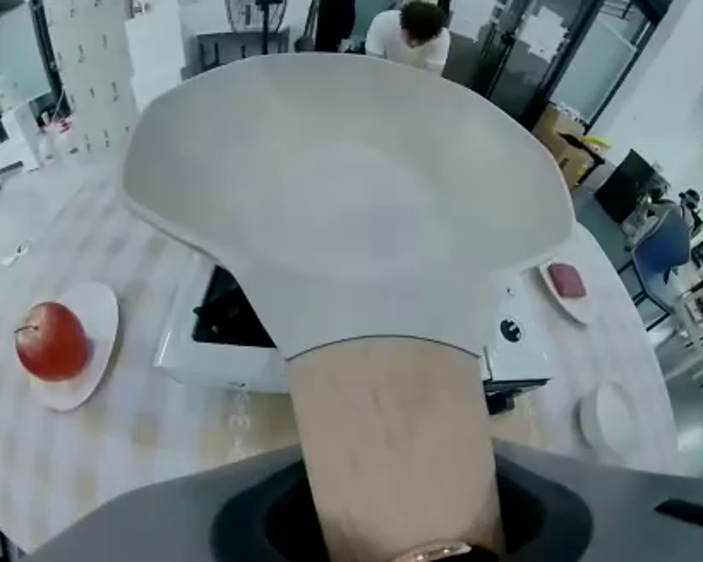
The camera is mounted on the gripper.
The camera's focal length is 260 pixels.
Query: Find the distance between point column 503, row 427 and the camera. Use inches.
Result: 9.1 in
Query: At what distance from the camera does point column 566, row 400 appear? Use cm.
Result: 25.1 cm
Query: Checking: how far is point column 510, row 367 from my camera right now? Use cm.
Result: 18.8 cm
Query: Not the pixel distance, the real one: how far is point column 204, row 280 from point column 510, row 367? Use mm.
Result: 273 mm
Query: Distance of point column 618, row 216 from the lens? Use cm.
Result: 233.6 cm
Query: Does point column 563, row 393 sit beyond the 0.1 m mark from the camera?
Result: yes
